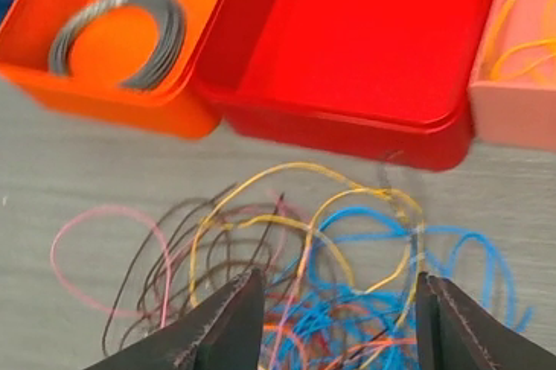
Would the grey coil at (157,2) survive a crop that discards everything to the left of the gripper?
Answer:
no
If the right half of the photo were blacked out, could you still see the grey coil at (157,2)?
Answer:
yes
